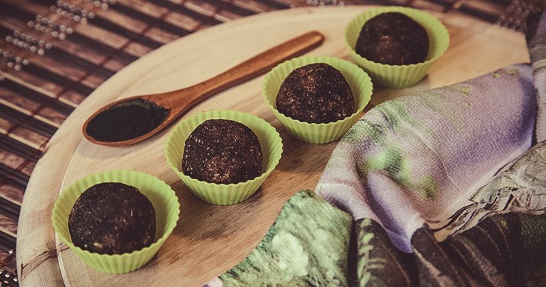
Q: Width of the green silicone cupcake liner at pixel <148, 189> please. Report lengths in cm. Answer in JSON.
A: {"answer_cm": 7}
Q: Hey, how wide's the chocolate energy ball at pixel <112, 219>? Report lengths in cm. Answer in JSON.
A: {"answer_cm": 4}
Q: Tell me the actual length of the dark powder in spoon at pixel <126, 121>. Report lengths in cm. Answer in JSON.
A: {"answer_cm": 5}
